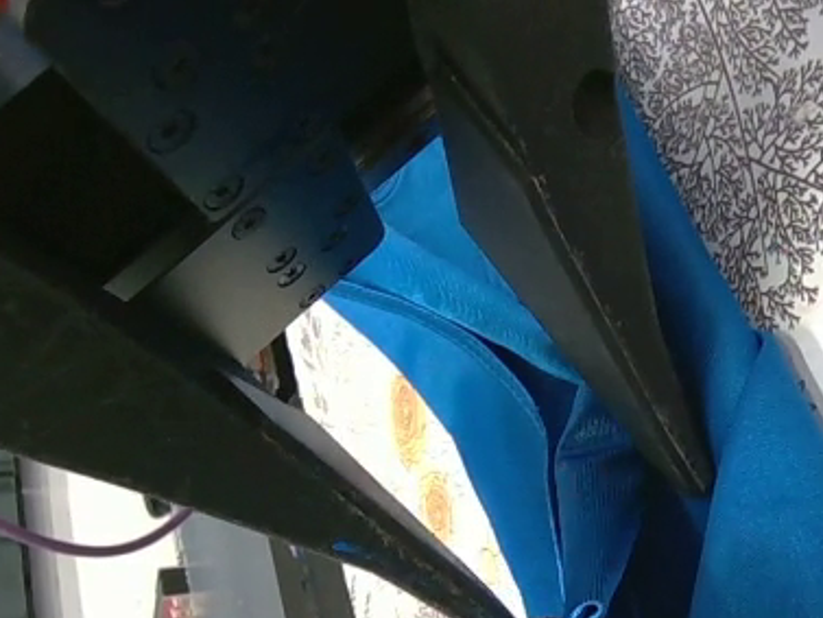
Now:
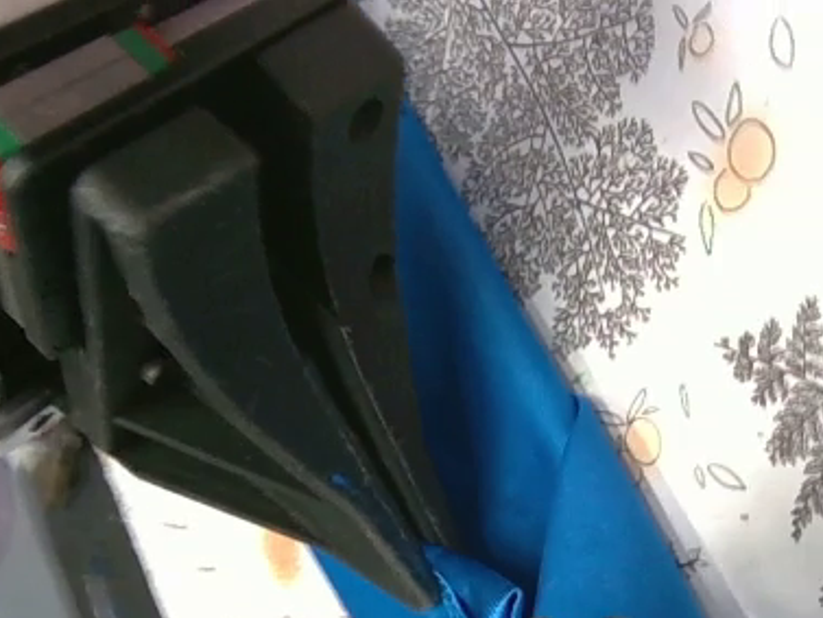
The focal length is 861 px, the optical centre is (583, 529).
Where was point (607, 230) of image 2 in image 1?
[778, 194]
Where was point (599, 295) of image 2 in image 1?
[762, 270]
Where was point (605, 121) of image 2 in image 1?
[787, 64]
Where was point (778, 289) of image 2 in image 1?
out of view
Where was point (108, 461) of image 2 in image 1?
[303, 405]
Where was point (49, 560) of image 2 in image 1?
hidden
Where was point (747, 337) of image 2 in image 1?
out of view
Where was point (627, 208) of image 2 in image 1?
[802, 169]
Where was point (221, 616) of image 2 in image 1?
hidden
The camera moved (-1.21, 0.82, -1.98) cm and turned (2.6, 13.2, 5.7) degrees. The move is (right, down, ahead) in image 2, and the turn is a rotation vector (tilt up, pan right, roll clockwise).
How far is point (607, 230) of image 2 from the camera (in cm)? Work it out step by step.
Same point in image 1: (778, 194)
Lens distortion: small
With the camera's turn undone = (778, 194) rotated by (-2.6, -13.2, -5.7) degrees = (544, 237)
Parallax in x = 544 - 607 = -63 px
Pixels from centre = 544 - 583 = -39 px
Depth = (focal length * move right - pixels from centre * move ahead) / parallax = (861 * (-1.21) - (-39) * (-1.98)) / (-63) = (-1041.81 - 77.22) / (-63) = -1119.03 / (-63) = 17.8 cm
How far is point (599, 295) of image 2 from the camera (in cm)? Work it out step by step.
Same point in image 1: (762, 270)
Lens distortion: small
With the camera's turn undone = (762, 270) rotated by (-2.6, -13.2, -5.7) degrees = (537, 310)
Parallax in x = 537 - 599 = -62 px
Pixels from centre = 537 - 583 = -46 px
Depth = (focal length * move right - pixels from centre * move ahead) / parallax = (861 * (-1.21) - (-46) * (-1.98)) / (-62) = (-1041.81 - 91.08) / (-62) = -1132.89 / (-62) = 18.3 cm
